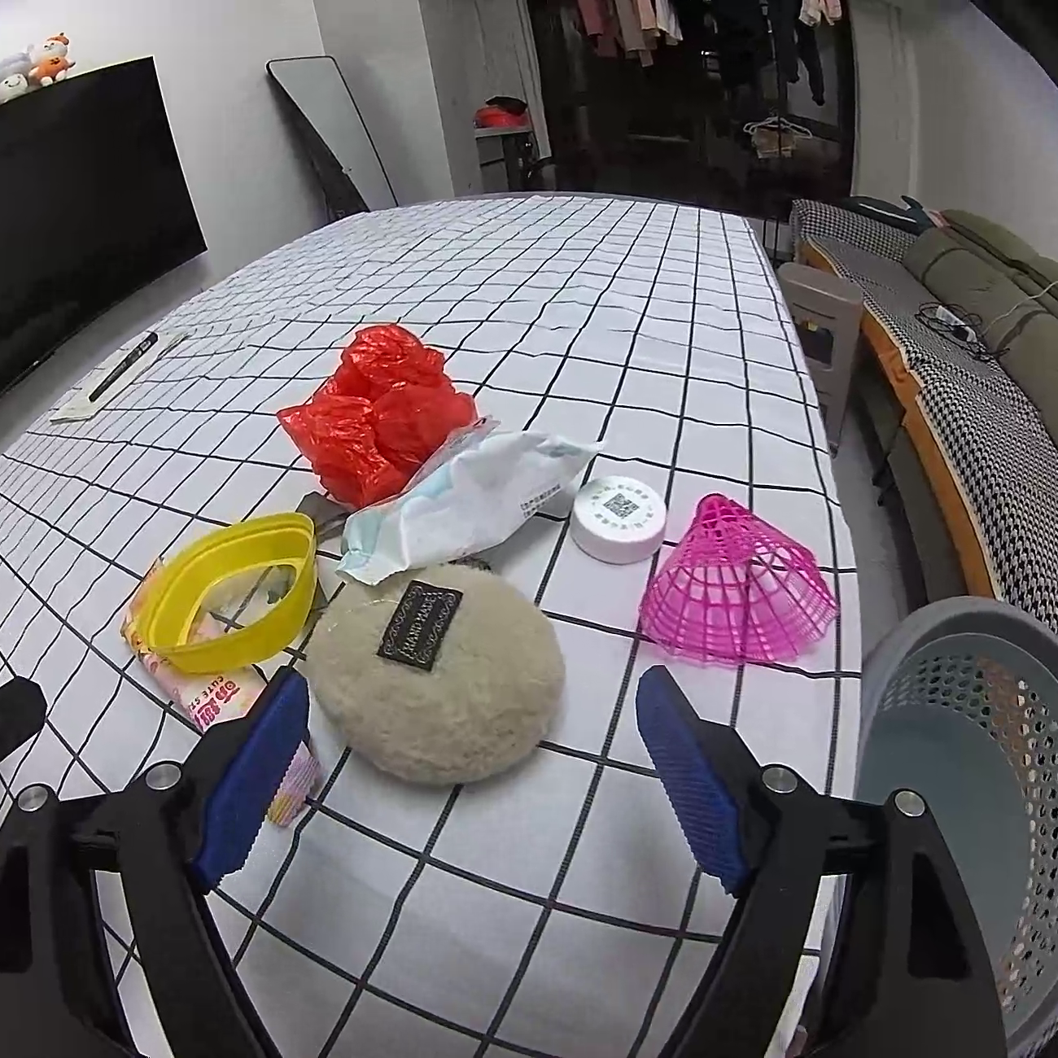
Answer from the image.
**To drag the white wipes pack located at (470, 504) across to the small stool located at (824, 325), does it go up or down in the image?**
up

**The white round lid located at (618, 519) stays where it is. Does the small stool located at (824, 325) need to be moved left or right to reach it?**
left

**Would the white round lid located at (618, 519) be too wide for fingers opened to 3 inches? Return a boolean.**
false

